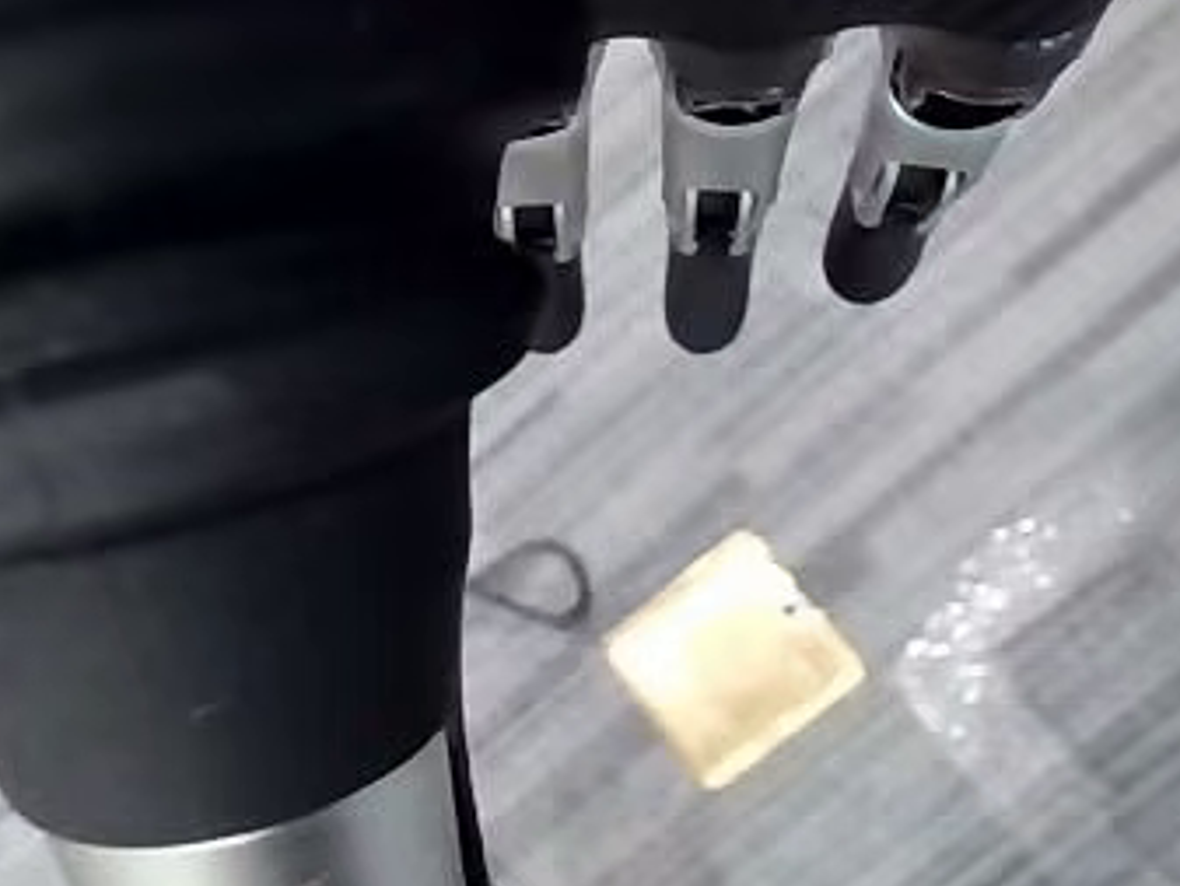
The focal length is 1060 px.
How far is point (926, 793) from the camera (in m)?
0.561
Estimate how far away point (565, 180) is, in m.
0.145
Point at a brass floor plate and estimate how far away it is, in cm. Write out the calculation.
Pixel: (740, 660)
Endpoints: (650, 719), (809, 599)
Size in pixels = √((809 - 650)² + (719 - 599)²) = 199 px
Actual size ≈ 11.4 cm
Distance from the camera = focal length · actual size / size in pixels = 1060 · 11.4 / 199 = 60.7 cm
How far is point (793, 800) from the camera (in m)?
0.581
